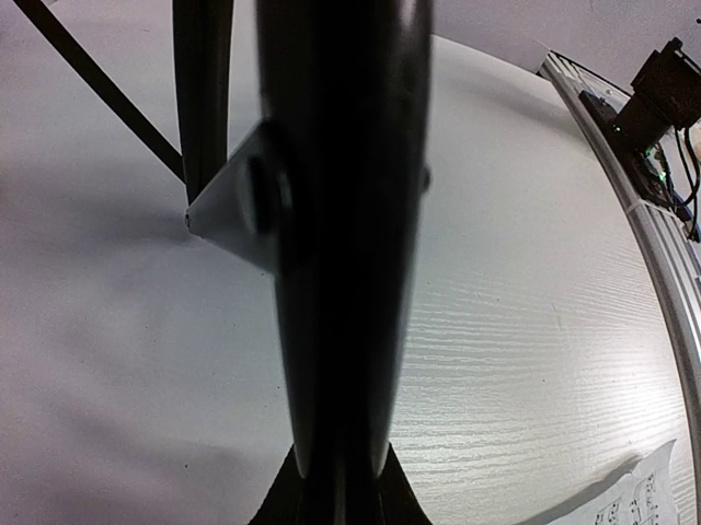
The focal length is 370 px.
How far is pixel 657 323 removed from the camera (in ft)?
0.761

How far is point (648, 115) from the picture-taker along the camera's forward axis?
0.307 meters

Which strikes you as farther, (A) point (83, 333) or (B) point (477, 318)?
(B) point (477, 318)

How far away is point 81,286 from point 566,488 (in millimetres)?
274

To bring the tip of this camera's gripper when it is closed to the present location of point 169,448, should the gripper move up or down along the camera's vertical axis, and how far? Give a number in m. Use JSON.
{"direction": "down", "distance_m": 0.026}

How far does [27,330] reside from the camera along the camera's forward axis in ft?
0.441

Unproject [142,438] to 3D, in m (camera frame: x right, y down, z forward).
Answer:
(-0.082, 0.075, 0.127)

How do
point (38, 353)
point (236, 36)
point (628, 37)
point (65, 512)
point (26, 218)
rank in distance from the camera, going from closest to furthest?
point (65, 512)
point (38, 353)
point (26, 218)
point (236, 36)
point (628, 37)

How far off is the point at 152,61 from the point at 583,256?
0.388 m

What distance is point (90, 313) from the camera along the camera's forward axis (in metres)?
0.149

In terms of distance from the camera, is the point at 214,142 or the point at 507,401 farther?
the point at 507,401

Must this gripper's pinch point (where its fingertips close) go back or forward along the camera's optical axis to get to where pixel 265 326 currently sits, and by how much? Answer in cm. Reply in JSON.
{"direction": "forward", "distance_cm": 7.5}

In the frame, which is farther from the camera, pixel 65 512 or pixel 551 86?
pixel 551 86

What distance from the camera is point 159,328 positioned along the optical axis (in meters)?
0.154

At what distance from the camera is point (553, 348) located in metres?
0.196

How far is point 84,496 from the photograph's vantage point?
0.348 ft

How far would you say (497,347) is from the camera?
0.617 feet

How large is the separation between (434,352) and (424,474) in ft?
0.199

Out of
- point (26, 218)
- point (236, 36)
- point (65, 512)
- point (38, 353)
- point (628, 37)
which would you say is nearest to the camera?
point (65, 512)

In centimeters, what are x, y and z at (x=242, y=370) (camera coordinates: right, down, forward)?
(-4.2, 5.0, 15.4)

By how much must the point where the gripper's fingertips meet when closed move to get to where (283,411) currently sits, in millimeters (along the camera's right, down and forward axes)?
(-24, 14, 55)

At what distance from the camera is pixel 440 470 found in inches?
5.76

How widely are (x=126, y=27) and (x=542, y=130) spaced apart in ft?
1.478

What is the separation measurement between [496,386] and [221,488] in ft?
0.462

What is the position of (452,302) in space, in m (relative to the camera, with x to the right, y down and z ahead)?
(0.062, 0.025, 0.197)

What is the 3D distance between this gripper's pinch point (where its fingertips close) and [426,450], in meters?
0.078

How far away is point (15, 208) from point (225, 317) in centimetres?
15.4
